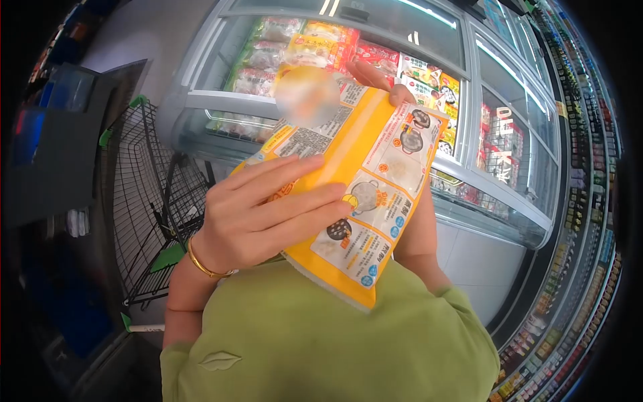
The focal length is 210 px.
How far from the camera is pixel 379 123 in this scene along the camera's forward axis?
189 millimetres

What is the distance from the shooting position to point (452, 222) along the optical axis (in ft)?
2.150

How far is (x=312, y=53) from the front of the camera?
63.3 cm

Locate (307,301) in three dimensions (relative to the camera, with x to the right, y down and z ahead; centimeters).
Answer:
(-0.9, 7.7, 15.2)

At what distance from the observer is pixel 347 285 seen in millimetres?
155

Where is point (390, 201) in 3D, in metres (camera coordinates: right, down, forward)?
(0.061, -0.003, 0.167)

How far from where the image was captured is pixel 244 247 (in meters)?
0.128

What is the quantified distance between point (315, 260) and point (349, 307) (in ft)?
0.156

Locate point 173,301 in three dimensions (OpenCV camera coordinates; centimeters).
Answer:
(-20.8, 13.9, 21.5)

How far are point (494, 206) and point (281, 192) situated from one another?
1248 millimetres

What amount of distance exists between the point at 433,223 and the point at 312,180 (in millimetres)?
248

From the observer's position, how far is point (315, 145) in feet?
0.598

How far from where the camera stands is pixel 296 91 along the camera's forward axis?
1.762 feet

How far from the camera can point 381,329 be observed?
0.137 meters

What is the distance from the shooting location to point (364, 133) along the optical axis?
184 millimetres
